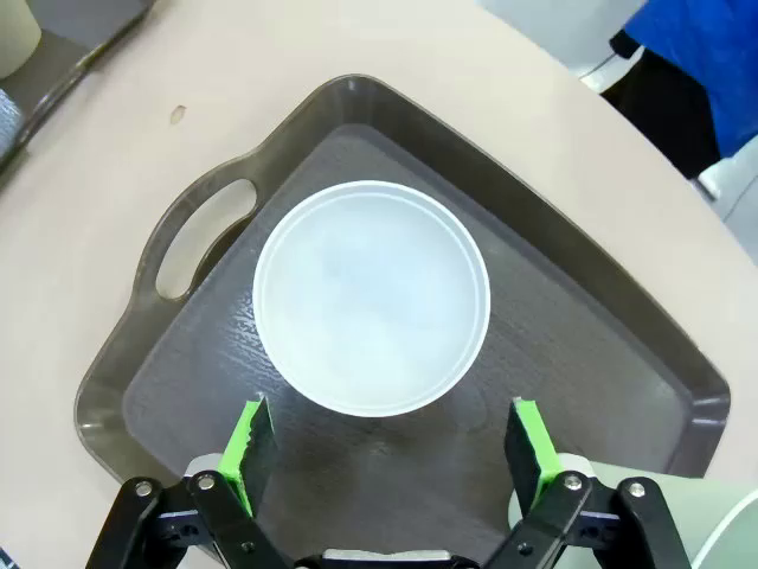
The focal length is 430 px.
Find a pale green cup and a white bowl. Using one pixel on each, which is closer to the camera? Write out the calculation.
Pale green cup: at (706, 522), depth ~ 9.8 cm
White bowl: at (368, 295), depth ~ 24.5 cm
Comparison: 9.8 < 24.5
Answer: pale green cup
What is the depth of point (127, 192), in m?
0.25
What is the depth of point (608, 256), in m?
0.25
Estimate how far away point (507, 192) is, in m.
0.26
